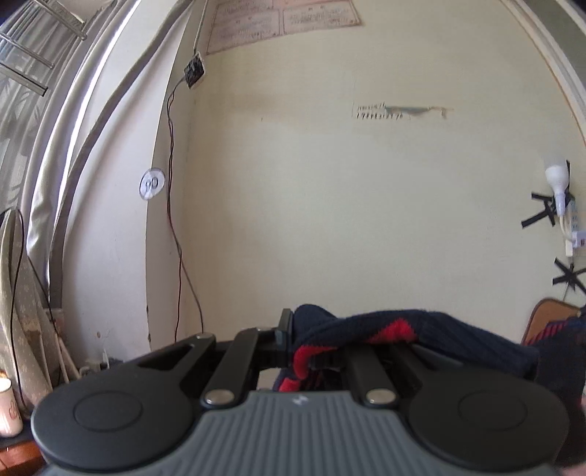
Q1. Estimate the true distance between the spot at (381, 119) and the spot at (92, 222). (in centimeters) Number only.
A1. 86.3

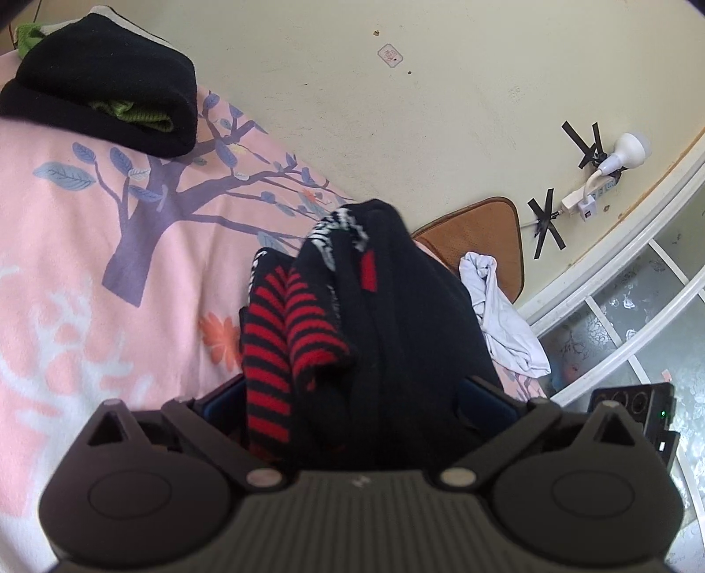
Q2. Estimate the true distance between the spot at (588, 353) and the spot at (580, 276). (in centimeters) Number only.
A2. 21.8

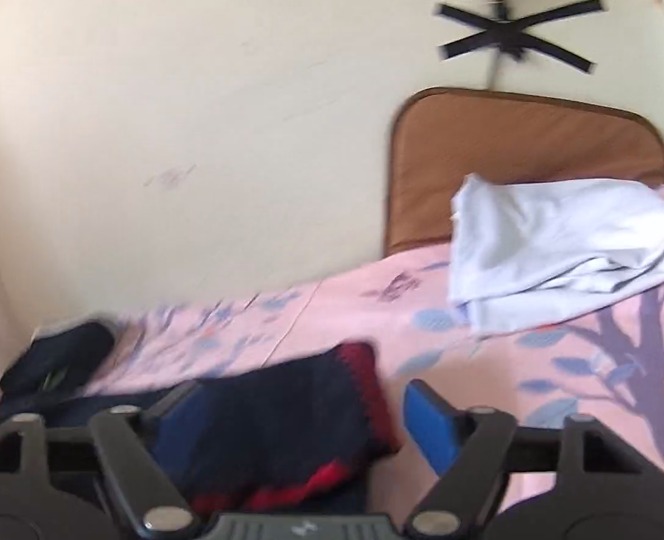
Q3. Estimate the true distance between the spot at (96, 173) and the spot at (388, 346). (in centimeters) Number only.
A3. 50.7

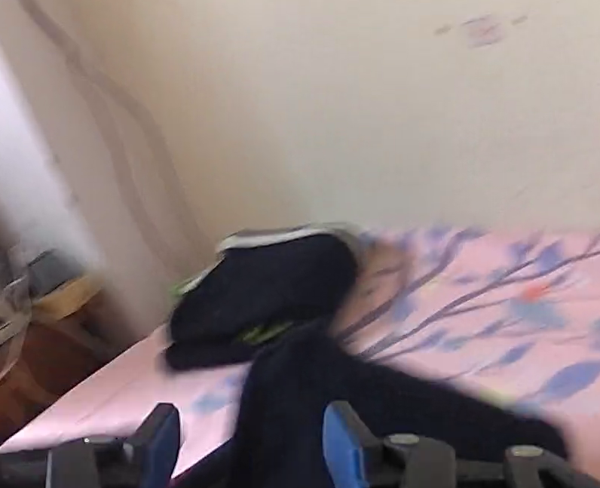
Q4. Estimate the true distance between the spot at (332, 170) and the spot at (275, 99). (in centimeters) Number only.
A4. 10.9

